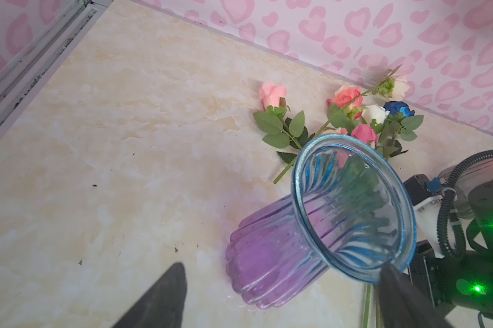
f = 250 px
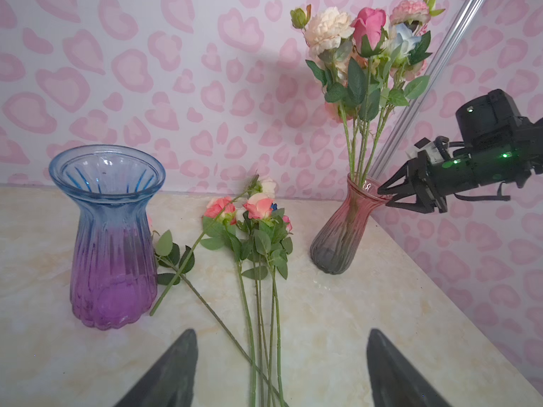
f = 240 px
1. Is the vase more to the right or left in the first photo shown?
right
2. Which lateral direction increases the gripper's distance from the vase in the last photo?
right
